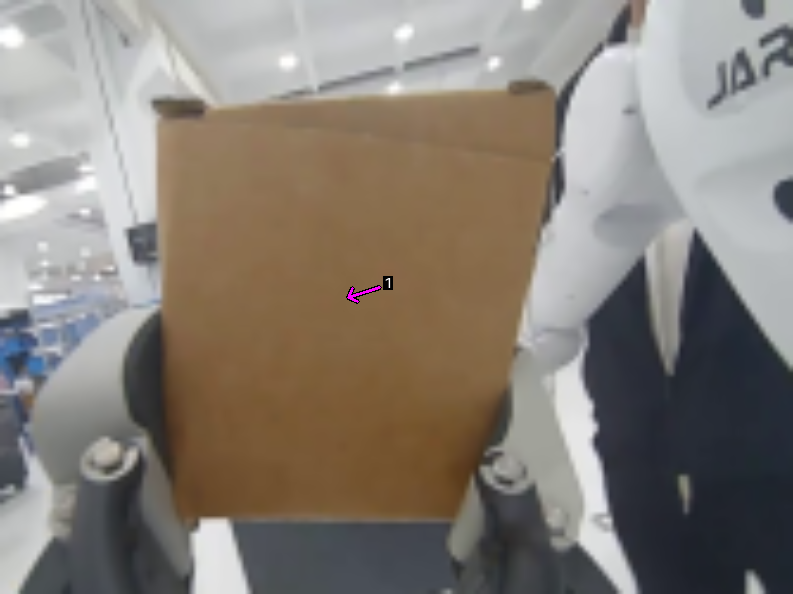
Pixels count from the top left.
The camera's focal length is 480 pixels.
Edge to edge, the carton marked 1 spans 7.7 centimetres.
